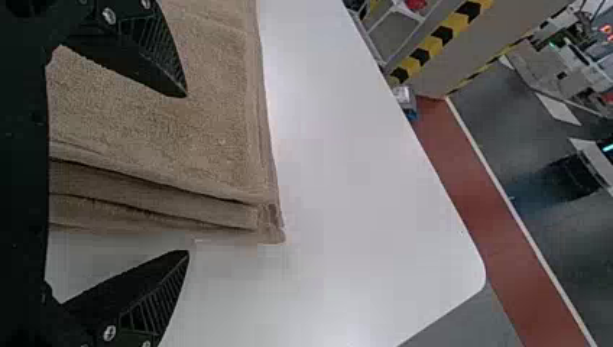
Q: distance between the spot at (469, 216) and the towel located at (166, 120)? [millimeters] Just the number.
2188
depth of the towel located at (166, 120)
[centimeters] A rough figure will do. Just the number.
23
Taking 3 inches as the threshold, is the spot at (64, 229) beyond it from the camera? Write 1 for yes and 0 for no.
1
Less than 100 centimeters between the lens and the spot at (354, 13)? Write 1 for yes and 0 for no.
0
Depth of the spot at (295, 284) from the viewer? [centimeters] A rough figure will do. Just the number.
23
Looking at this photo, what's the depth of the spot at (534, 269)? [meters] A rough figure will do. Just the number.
2.17
